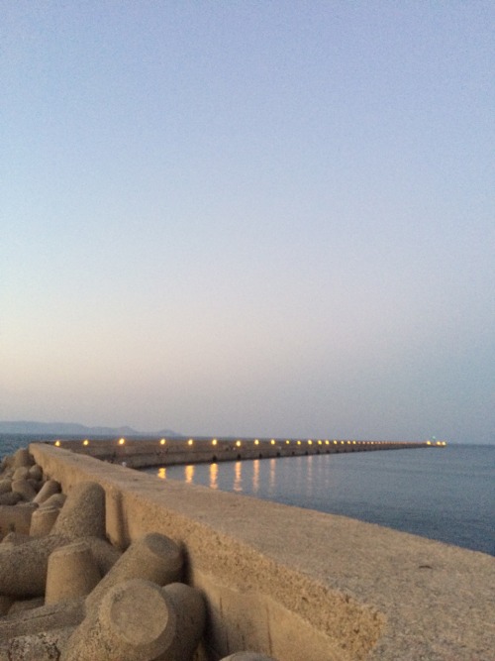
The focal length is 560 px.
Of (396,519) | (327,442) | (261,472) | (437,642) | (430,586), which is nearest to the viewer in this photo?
(437,642)

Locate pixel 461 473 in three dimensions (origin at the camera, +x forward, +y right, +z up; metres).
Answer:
(37.53, 14.29, -9.50)

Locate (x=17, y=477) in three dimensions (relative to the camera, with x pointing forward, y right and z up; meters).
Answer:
(11.83, -4.84, -3.08)

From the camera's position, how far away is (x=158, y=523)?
12.9ft

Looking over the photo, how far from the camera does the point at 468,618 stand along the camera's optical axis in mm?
1792

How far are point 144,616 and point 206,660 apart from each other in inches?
35.1

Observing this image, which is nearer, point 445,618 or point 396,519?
point 445,618

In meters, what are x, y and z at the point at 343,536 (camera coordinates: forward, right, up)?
(3.04, 0.52, -1.11)

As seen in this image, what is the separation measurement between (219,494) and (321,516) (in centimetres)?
143

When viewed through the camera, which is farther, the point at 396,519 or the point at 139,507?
the point at 396,519

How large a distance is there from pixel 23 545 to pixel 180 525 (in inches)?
55.9

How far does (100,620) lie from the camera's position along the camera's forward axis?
220cm

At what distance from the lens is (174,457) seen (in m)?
35.8

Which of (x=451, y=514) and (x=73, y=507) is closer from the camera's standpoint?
(x=73, y=507)

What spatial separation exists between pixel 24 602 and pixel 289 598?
243 centimetres

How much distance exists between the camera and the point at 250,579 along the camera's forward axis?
2.62 m

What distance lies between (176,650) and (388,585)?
1008 mm

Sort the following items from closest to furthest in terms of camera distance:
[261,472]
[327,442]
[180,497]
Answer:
[180,497] → [261,472] → [327,442]

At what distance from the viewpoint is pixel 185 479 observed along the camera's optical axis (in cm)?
2288

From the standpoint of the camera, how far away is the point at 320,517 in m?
3.69

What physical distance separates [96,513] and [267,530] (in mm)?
2278

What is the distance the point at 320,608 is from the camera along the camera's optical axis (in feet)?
6.85

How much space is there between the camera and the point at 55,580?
11.7ft
